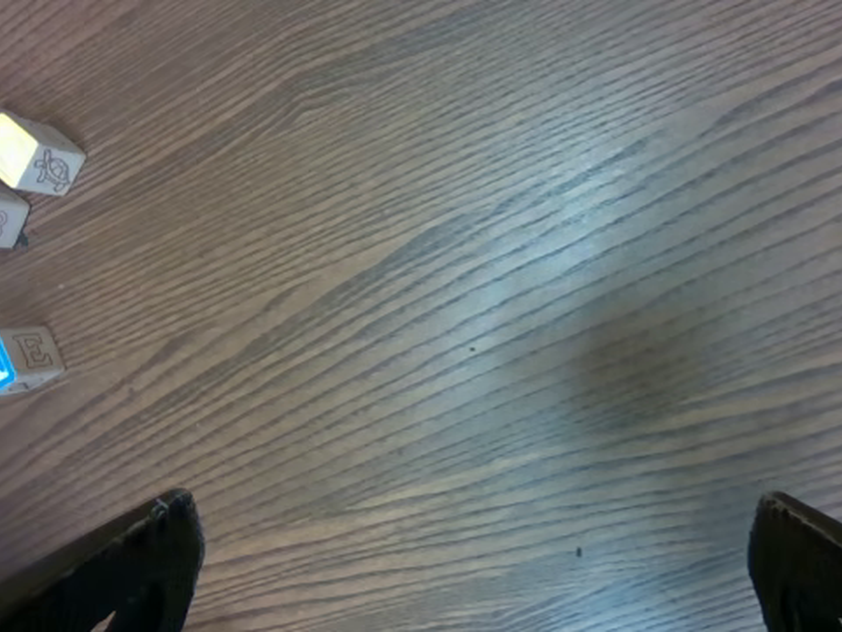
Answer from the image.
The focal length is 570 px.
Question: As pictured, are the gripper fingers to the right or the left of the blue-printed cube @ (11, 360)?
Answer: Right

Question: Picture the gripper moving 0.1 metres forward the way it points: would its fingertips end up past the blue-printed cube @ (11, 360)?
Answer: No

